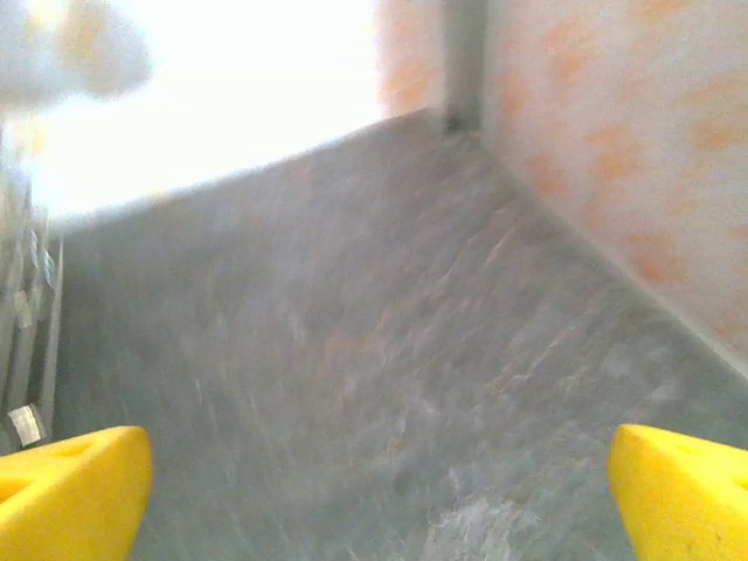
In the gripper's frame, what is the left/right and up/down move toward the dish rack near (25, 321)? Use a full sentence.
The in-plane displacement from the gripper axis to the dish rack near (25, 321) amounts to 0.274 m to the left and 0.112 m down.
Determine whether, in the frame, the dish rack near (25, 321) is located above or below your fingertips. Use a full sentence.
The dish rack near (25, 321) appears above the fingertips in the frame.
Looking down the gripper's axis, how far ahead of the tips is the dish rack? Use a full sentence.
The dish rack lies ahead of the gripper tips, along the gripper axis, by 0.231 m.
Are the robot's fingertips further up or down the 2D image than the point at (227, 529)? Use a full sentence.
The robot's fingertips are further up in the 2D image.
